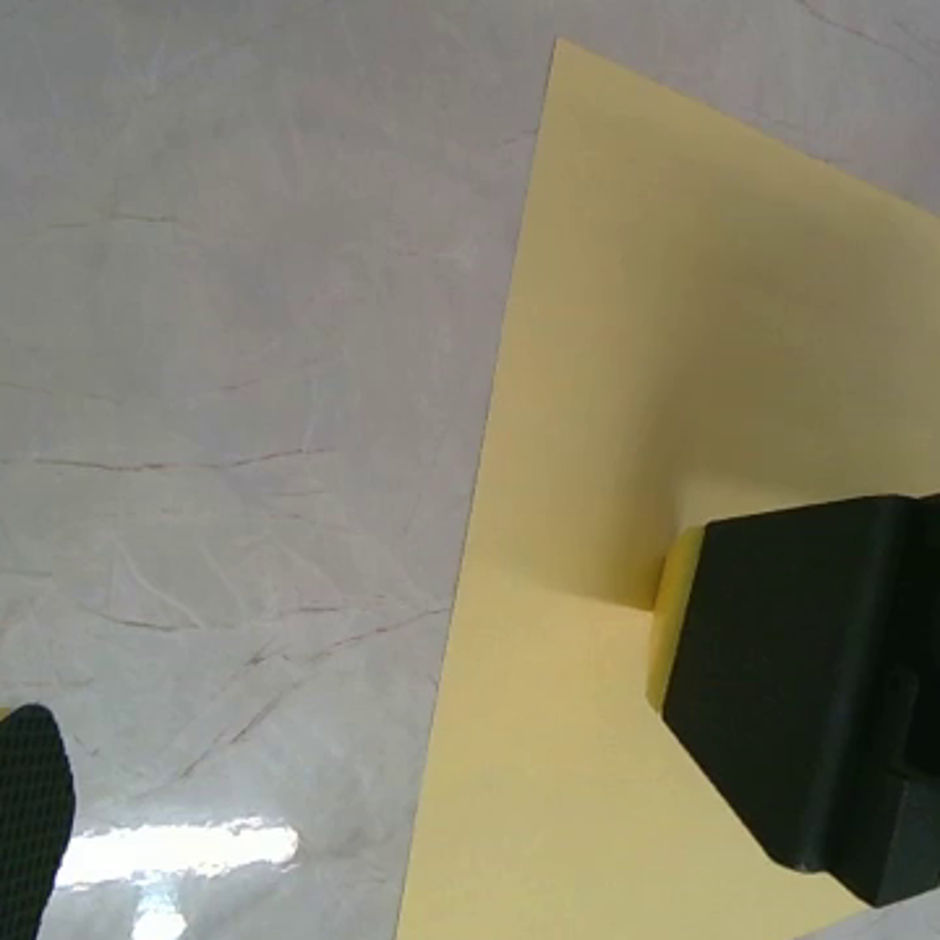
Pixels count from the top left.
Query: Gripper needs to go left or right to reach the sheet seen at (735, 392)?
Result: Hmm, right.
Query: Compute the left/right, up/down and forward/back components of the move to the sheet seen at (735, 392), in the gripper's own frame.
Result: You'd move 1.7 inches to the right, 1.2 inches down and 5.3 inches forward.
